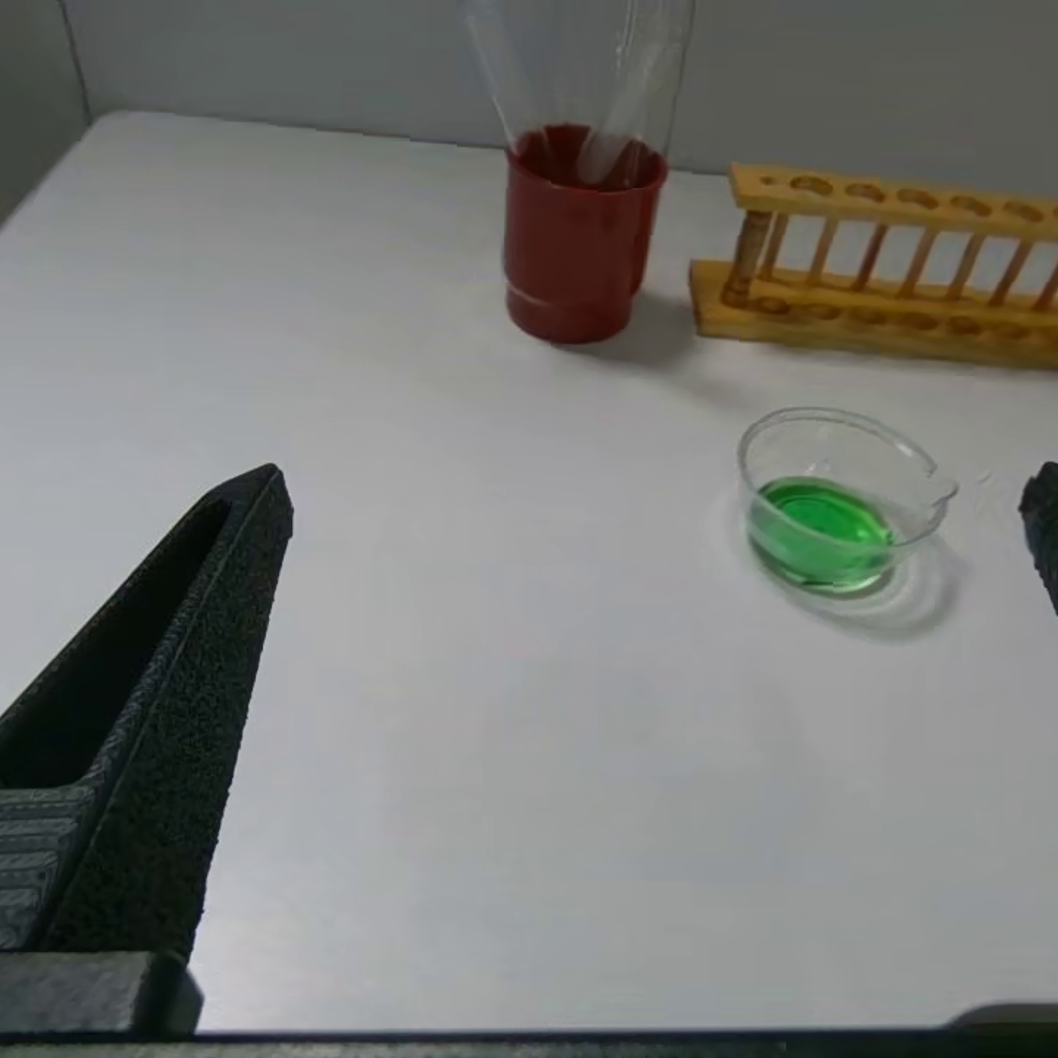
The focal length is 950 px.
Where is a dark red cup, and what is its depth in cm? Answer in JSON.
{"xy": [581, 225], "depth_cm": 46.4}
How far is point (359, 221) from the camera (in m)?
0.565
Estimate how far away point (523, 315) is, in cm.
50.7
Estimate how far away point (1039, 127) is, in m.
0.670
